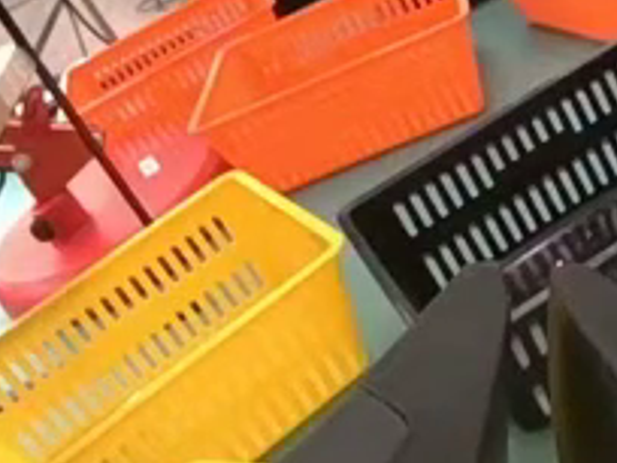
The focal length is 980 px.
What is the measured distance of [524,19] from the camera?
0.648 metres

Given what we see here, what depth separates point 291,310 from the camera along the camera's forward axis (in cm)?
38.9

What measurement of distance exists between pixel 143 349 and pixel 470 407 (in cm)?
43.2

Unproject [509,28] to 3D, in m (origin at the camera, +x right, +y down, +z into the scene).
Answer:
(0.137, -0.138, 0.650)

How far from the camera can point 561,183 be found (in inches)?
17.73

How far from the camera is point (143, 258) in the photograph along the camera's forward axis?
1.564 ft

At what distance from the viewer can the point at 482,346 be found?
0.081m

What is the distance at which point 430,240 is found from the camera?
0.446 meters

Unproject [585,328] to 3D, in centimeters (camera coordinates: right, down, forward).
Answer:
(2.4, 0.8, 8.5)

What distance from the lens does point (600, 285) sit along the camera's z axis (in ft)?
0.313

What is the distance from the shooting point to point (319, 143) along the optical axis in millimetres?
581

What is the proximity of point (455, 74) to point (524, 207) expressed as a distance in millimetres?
133

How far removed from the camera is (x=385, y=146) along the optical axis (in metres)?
0.583

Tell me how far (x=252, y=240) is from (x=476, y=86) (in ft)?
0.565

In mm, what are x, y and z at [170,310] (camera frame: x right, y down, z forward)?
(-63, 36, 485)

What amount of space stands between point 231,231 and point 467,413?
0.416 metres
